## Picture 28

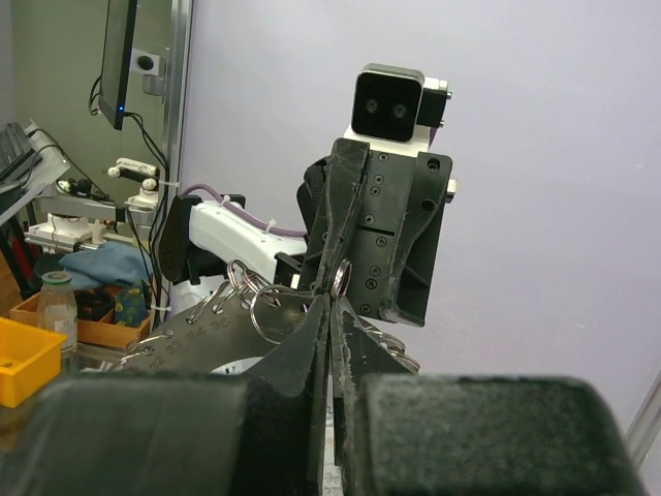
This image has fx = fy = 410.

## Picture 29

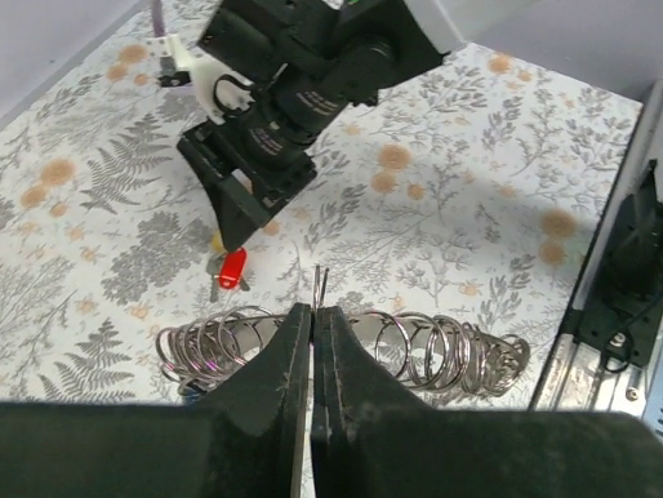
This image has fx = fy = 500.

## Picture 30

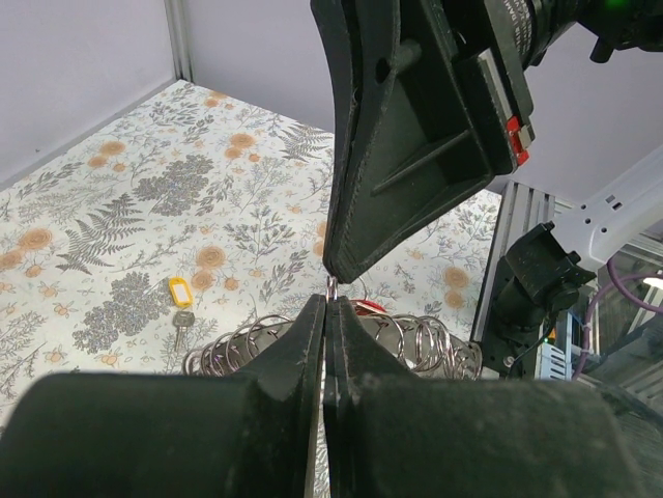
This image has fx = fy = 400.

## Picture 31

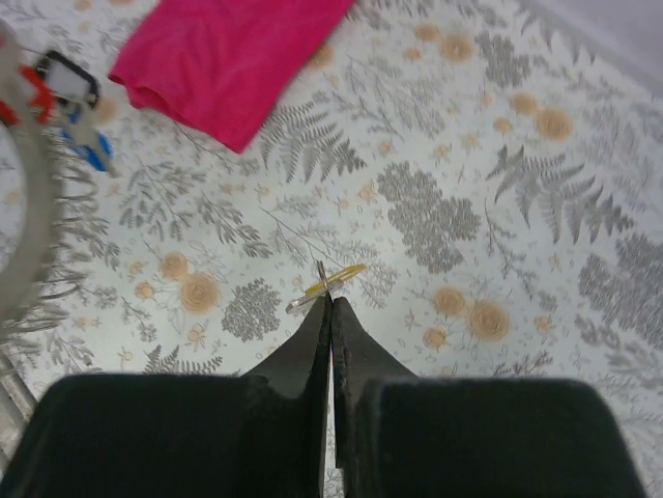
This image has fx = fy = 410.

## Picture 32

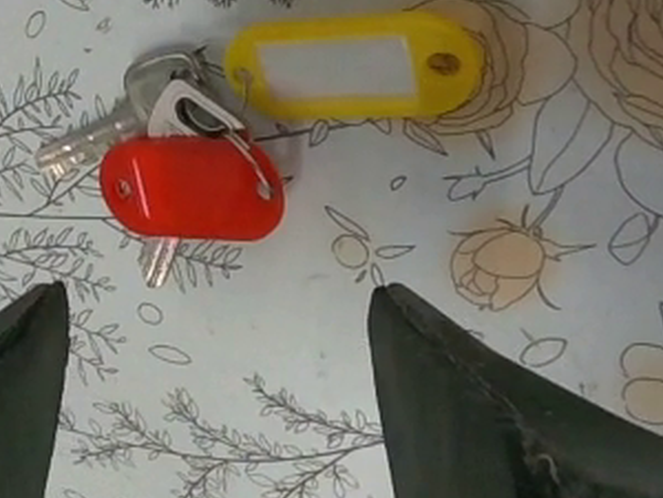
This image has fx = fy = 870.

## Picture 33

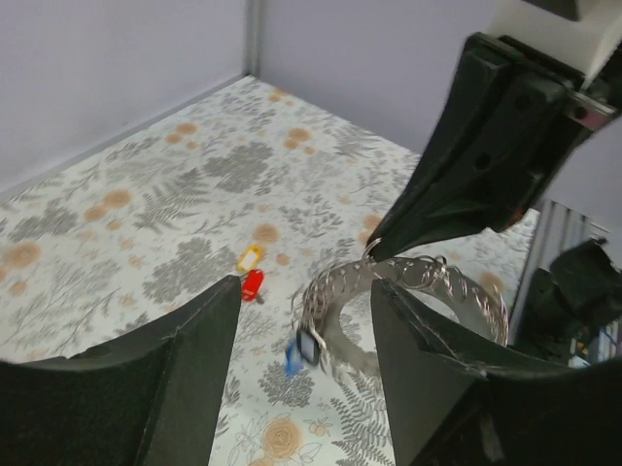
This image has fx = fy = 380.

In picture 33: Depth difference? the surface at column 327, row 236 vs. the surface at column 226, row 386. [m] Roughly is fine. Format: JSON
{"estimate_m": 0.17}

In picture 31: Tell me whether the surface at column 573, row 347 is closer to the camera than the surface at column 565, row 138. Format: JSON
{"estimate": true}

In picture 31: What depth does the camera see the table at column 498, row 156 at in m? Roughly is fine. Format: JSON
{"estimate_m": 0.44}

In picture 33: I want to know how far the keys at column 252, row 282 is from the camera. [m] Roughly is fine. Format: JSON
{"estimate_m": 0.51}

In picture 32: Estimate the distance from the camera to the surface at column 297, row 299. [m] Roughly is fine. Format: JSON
{"estimate_m": 0.19}

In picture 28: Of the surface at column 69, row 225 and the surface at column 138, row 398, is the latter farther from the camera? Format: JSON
{"estimate": false}

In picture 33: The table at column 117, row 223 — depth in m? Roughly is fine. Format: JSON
{"estimate_m": 0.55}

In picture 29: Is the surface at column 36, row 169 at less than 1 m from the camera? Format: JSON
{"estimate": true}

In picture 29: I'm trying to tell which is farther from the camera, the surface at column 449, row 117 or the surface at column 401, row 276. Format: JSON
{"estimate": "surface at column 449, row 117"}

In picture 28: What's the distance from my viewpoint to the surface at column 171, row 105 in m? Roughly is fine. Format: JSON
{"estimate_m": 0.71}

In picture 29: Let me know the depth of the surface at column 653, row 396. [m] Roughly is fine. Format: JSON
{"estimate_m": 0.47}

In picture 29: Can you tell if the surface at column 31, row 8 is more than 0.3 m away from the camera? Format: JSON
{"estimate": true}

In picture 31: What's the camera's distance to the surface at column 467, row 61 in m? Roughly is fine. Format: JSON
{"estimate_m": 0.48}

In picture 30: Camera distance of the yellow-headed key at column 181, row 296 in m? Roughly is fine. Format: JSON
{"estimate_m": 0.51}

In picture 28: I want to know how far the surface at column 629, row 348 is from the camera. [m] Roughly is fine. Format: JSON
{"estimate_m": 0.78}

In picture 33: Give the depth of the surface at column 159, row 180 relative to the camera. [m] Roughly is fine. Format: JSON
{"estimate_m": 0.62}

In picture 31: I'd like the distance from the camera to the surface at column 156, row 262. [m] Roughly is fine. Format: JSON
{"estimate_m": 0.42}

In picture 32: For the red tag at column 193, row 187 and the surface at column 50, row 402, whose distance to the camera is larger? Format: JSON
{"estimate": "red tag at column 193, row 187"}

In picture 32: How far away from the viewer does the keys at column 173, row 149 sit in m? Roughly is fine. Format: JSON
{"estimate_m": 0.18}

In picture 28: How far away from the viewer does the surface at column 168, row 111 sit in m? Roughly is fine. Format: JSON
{"estimate_m": 0.72}

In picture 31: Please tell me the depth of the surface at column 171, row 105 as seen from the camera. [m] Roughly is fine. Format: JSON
{"estimate_m": 0.44}

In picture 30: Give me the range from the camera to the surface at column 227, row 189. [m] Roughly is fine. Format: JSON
{"estimate_m": 0.65}

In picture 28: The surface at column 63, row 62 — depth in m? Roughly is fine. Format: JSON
{"estimate_m": 2.12}

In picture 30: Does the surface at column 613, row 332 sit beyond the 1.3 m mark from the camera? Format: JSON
{"estimate": false}

